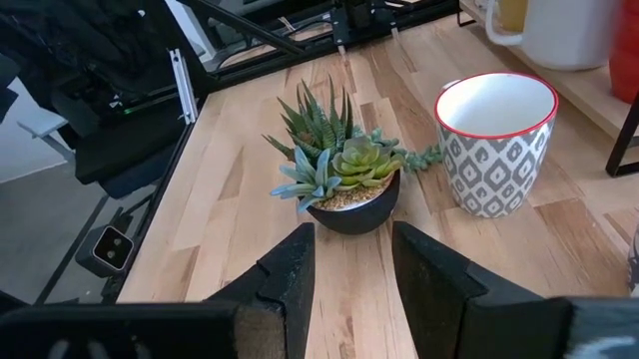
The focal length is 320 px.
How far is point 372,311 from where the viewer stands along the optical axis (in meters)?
0.27

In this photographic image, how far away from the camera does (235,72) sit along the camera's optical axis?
0.71 m

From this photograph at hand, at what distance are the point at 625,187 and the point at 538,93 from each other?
12.5 cm

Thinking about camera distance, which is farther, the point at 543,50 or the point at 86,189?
the point at 86,189

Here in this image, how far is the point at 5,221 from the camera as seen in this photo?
2401 millimetres

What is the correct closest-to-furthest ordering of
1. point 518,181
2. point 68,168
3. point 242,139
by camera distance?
point 518,181
point 242,139
point 68,168

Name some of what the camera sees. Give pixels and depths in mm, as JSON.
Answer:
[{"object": "small potted succulent", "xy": [339, 170], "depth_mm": 285}]

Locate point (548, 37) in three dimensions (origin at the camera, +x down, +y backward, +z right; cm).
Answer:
(-14.4, -32.3, 22.5)

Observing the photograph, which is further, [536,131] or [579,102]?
[579,102]

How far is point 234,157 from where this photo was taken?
0.50 m

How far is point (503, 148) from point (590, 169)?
14.4 cm

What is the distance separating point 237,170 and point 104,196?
2.24 m

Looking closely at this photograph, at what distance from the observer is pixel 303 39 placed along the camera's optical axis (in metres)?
0.74

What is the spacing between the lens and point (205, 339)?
0.04 meters

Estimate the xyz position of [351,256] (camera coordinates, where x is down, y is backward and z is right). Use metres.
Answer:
(0.074, -0.312, 0.026)

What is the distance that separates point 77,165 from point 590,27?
1488mm

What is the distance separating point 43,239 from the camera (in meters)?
2.08

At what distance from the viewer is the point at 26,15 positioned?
43.12 inches
